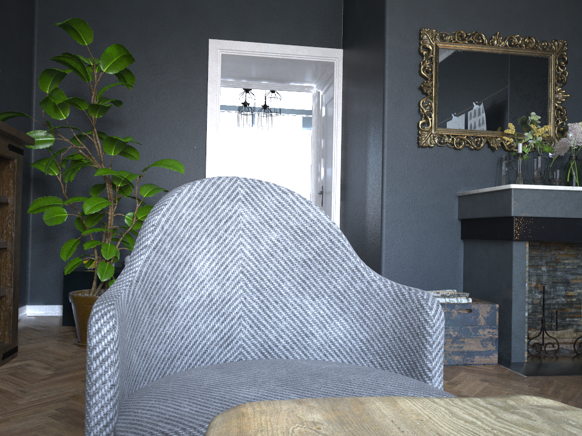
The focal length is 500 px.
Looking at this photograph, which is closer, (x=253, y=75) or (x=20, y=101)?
(x=20, y=101)

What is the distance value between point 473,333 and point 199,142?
103 inches

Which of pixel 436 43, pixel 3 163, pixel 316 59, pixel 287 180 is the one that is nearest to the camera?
pixel 3 163

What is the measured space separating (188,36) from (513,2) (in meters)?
2.47

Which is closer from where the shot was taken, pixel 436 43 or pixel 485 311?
pixel 485 311

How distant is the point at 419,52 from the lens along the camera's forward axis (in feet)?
10.7

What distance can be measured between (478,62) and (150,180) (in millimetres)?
2604

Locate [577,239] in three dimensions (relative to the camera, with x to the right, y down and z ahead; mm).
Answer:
(1581, 76, 2778)

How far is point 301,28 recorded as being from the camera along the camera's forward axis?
14.2 feet

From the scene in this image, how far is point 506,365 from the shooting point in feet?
8.74

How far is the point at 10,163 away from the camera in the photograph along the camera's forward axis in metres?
2.59

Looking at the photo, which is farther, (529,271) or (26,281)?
(26,281)

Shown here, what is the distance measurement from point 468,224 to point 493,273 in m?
0.39

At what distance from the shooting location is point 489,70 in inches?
131

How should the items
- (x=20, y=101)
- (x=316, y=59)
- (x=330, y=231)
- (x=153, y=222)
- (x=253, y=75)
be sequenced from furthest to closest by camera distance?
1. (x=253, y=75)
2. (x=316, y=59)
3. (x=20, y=101)
4. (x=330, y=231)
5. (x=153, y=222)

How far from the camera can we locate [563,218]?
2766 mm

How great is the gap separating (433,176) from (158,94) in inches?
91.0

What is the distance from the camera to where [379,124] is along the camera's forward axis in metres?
3.30

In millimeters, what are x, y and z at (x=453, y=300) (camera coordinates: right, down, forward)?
(913, 417, 2836)

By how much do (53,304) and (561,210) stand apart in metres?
3.64

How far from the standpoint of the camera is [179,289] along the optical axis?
101 centimetres

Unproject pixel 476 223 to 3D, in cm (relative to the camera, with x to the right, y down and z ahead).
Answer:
(114, -2, 311)

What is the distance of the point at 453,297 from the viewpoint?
289 cm
